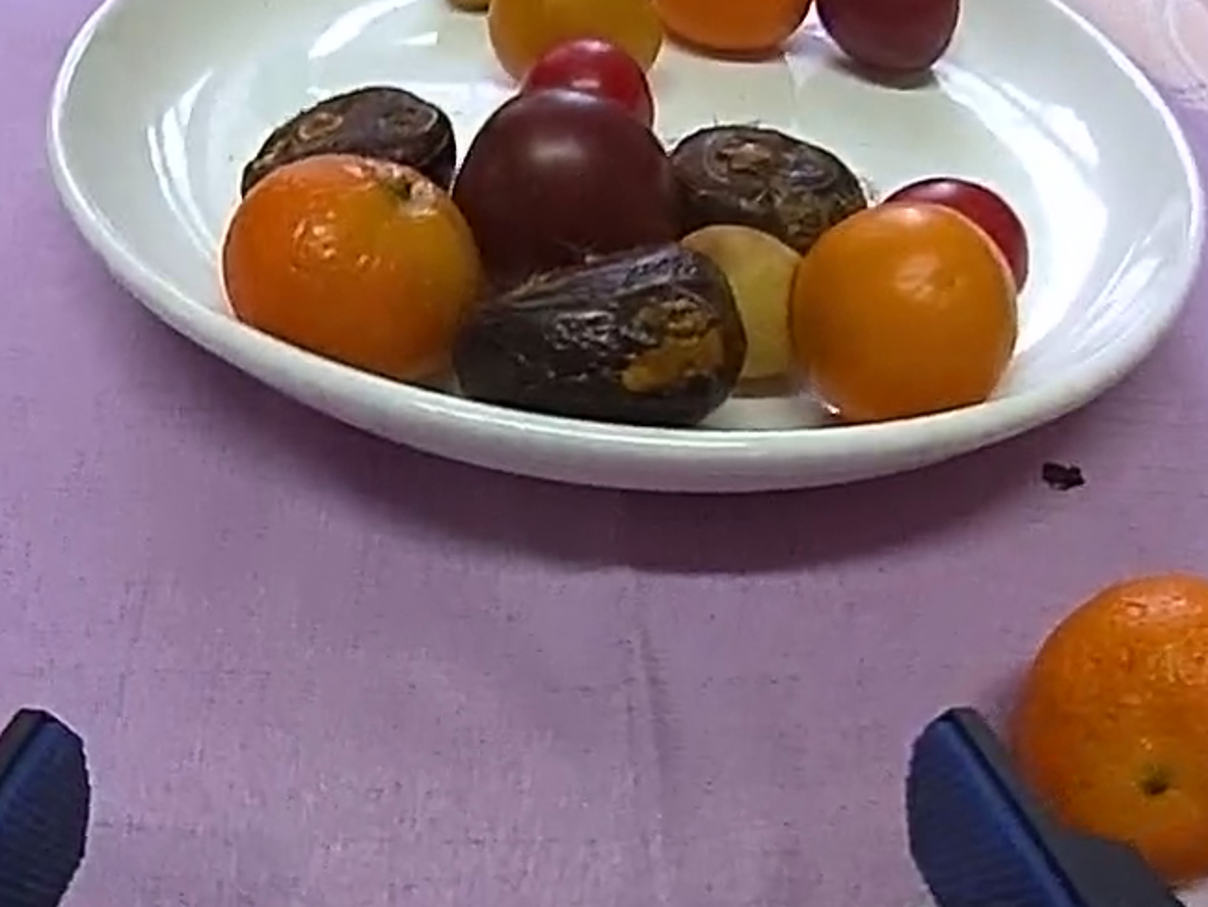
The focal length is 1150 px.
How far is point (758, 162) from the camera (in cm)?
21.0
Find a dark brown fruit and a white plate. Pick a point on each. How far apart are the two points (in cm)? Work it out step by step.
Dark brown fruit: pixel (628, 336), depth ≈ 15.3 cm
White plate: pixel (298, 0), depth ≈ 29.4 cm
Difference across the image ≈ 12.5 cm
Depth difference = 29.4 - 15.3 = 14.1 cm
Straight-line distance = sqrt(difference across the image^2 + depth difference^2) = sqrt(12.5^2 + 14.1^2) = 18.8 cm
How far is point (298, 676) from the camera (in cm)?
16.7
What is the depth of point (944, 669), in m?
0.169
